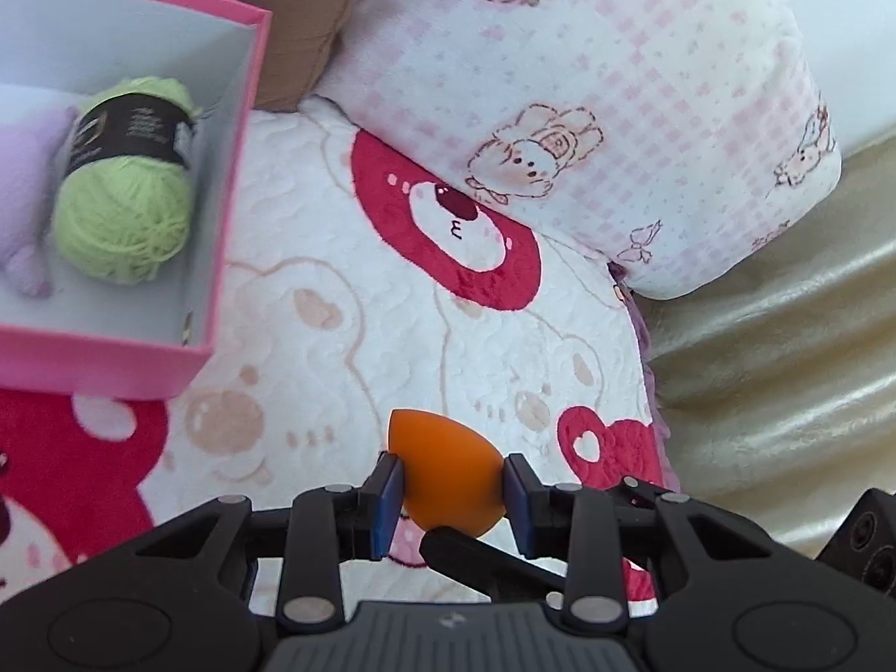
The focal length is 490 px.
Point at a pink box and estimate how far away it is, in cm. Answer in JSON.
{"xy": [111, 37], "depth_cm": 19.0}
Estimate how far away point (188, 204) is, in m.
0.214
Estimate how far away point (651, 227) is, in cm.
53.0
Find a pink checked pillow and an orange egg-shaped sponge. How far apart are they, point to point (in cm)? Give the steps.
Pink checked pillow: at (632, 104), depth ≈ 37.6 cm
Orange egg-shaped sponge: at (453, 471), depth ≈ 15.5 cm
Offset in the image plane ≈ 30.8 cm
Depth offset = 37.6 − 15.5 = 22.1 cm
Total distance = √(offset in the image plane² + depth offset²) = √(30.8² + 22.1²) = 37.9 cm
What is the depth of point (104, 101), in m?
0.184
